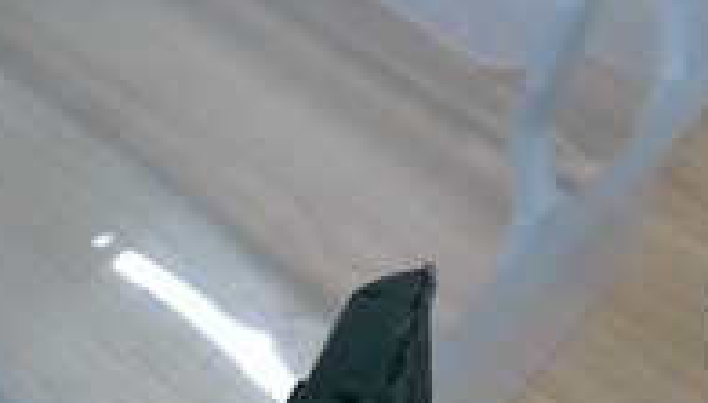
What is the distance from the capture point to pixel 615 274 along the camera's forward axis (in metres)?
0.263

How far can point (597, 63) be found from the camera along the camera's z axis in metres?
0.322

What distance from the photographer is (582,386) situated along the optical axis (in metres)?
0.240

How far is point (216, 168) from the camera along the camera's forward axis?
12.03 inches

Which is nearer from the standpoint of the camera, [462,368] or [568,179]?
[462,368]

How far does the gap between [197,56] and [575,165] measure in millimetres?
158

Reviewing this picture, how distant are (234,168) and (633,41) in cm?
17.2

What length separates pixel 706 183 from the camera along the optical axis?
28.2 cm

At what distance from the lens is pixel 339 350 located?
0.085 m

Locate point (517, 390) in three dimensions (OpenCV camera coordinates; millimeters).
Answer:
(51, 60, 241)

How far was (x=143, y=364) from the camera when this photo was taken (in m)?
0.261

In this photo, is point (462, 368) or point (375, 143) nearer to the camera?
point (462, 368)

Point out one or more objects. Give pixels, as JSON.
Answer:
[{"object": "clear wall", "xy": [597, 234]}]

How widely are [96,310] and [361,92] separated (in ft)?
0.414

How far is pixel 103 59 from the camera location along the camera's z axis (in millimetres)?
345

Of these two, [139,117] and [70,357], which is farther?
[139,117]

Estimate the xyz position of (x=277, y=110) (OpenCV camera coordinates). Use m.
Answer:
(-0.027, -0.034, 0.320)

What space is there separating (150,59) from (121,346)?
0.128m
